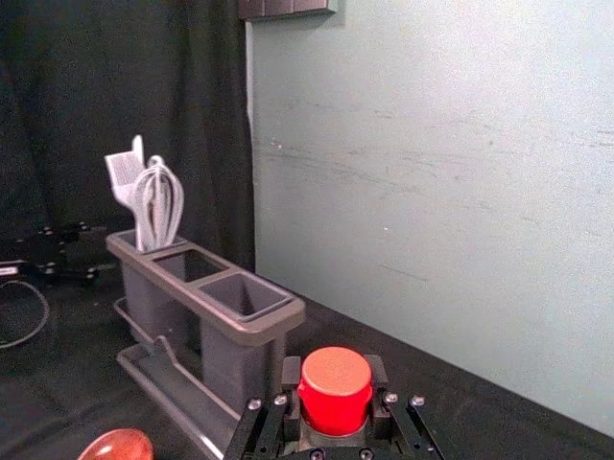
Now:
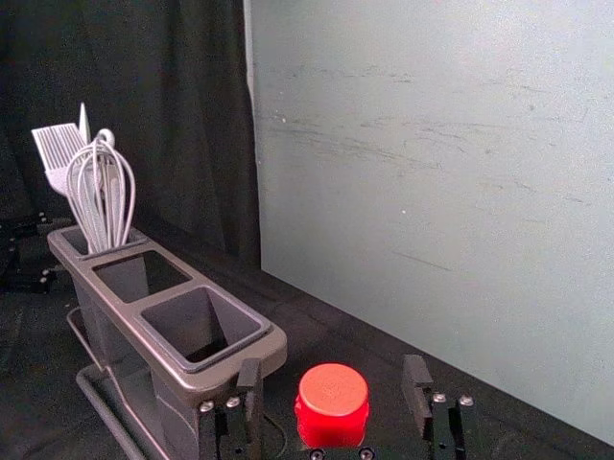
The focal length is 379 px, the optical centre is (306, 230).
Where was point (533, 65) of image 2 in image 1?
[490, 108]
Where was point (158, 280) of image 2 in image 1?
[202, 270]
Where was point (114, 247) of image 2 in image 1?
[164, 246]
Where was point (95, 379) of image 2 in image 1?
[134, 359]
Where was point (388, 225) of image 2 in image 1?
[372, 240]
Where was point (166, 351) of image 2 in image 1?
[224, 310]
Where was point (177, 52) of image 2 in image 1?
[187, 84]
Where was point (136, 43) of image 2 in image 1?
[151, 76]
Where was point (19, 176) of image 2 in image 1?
[41, 192]
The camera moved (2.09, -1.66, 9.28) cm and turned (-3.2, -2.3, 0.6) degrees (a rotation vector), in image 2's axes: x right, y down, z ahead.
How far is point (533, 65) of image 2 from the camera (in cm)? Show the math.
Same point in image 1: (490, 108)
Lens distortion: small
Without the rotation = (490, 108) rotated by (3.2, 2.3, -0.6) degrees = (512, 79)
Shift in x = 512 - 533 = -21 px
Pixels from centre = 512 - 306 = 206 px
Depth = (focal length * move right - pixels from centre * move ahead) / shift = (379 * 2.09 - 206 * 9.28) / (-21) = (792.11 - 1911.68) / (-21) = -1119.57 / (-21) = 53.3 cm
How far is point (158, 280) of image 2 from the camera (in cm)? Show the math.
Same point in image 1: (202, 270)
Lens distortion: small
Without the rotation = (202, 270) rotated by (3.2, 2.3, -0.6) degrees = (219, 249)
Shift in x = 219 - 158 = 61 px
Pixels from centre = 219 - 306 = -87 px
Depth = (focal length * move right - pixels from centre * move ahead) / shift = (379 * 2.09 - (-87) * 9.28) / 61 = (792.11 - (-807.36)) / 61 = 1599.47 / 61 = 26.2 cm
